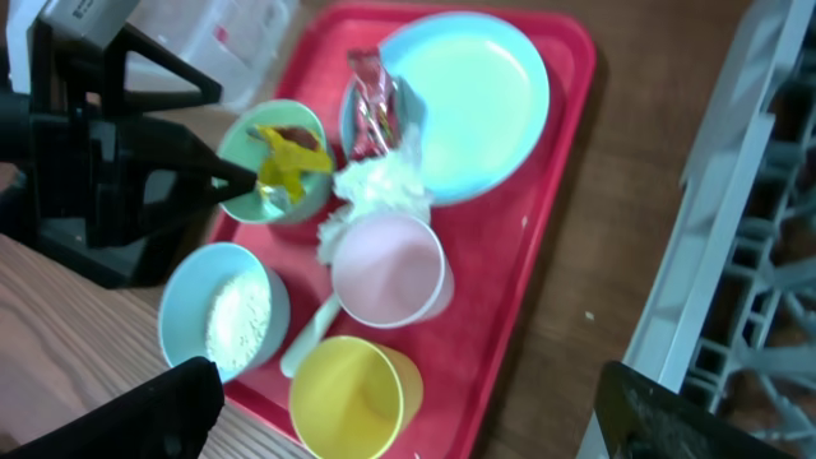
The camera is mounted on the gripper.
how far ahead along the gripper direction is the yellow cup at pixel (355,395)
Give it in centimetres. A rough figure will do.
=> 17 centimetres
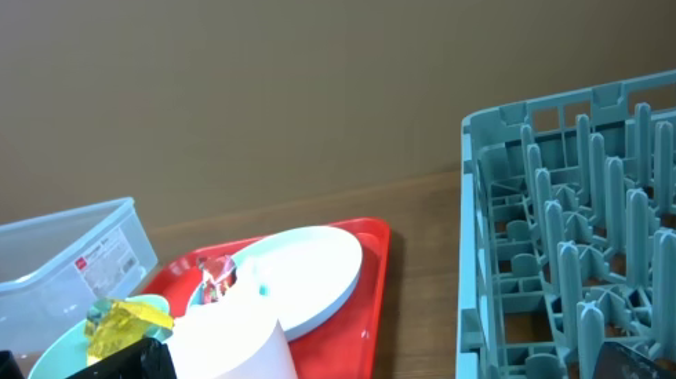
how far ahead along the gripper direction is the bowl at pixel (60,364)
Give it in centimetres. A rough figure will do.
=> 22 centimetres
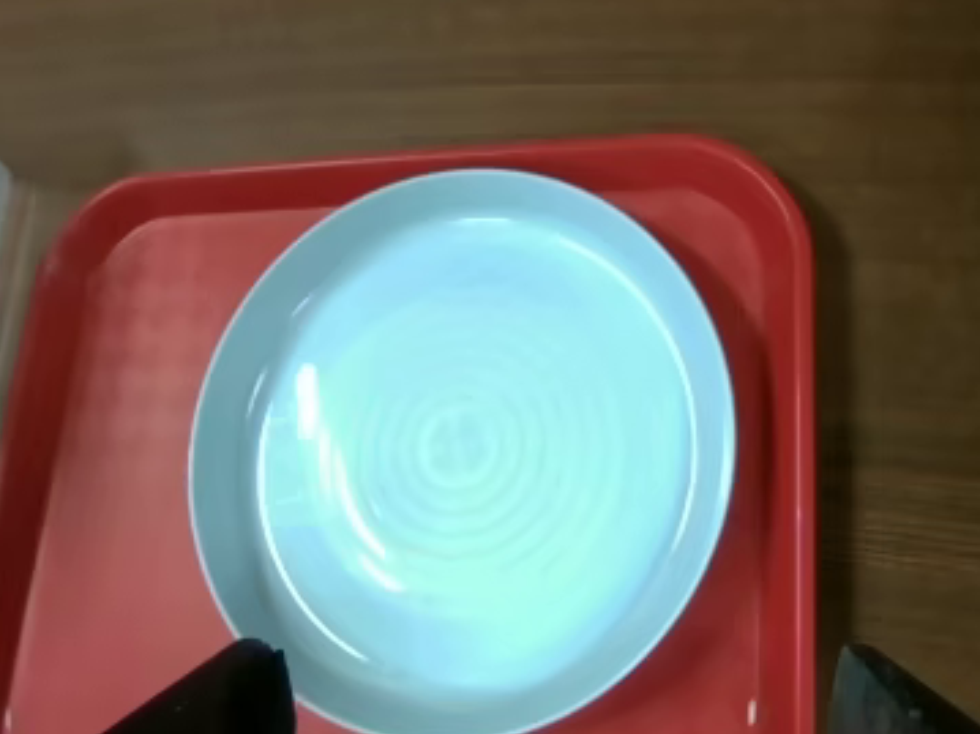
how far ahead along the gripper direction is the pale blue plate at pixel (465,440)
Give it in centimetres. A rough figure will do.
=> 19 centimetres
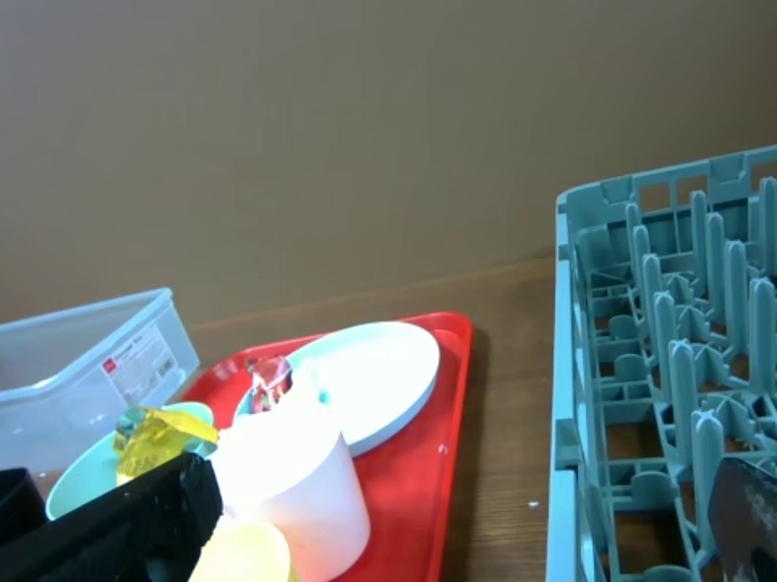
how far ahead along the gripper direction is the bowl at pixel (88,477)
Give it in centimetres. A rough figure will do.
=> 23 centimetres
